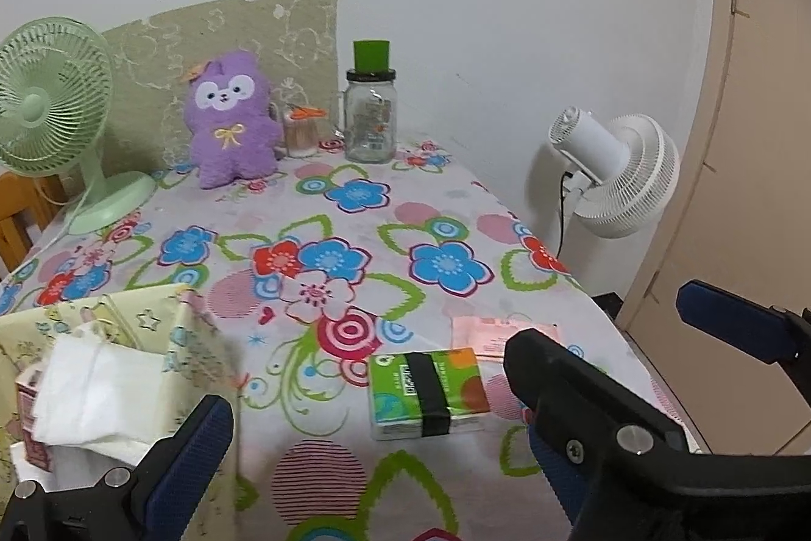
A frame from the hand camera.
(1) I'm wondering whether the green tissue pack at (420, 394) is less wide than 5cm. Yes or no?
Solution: No
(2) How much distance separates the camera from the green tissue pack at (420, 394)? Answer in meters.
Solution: 0.222m
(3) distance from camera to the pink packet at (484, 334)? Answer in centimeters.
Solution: 28.0cm
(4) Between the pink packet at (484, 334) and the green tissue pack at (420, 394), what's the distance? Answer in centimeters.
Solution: 8.6cm
